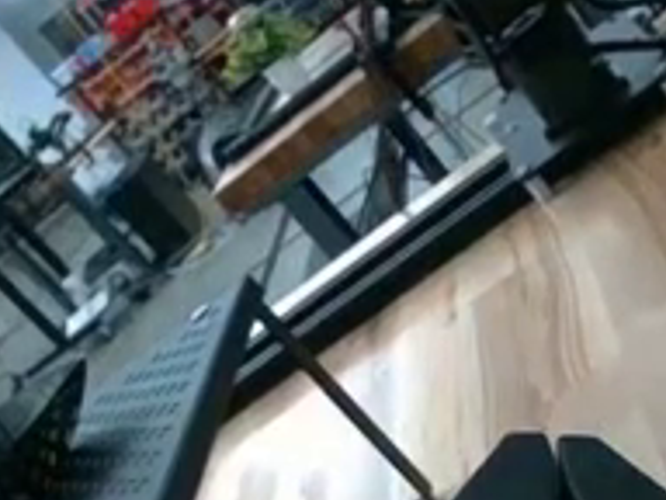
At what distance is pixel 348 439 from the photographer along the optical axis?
28.29 inches

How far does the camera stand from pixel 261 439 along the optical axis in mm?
838

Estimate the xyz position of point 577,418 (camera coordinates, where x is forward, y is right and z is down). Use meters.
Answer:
(0.506, 0.113, 0.077)

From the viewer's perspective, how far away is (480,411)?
59.4cm

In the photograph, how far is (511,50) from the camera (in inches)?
28.95

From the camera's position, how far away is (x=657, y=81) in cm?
80.4

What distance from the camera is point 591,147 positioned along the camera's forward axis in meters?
0.81

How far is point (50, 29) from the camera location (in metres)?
4.94

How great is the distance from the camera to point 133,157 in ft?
15.82

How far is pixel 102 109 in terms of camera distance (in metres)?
4.83
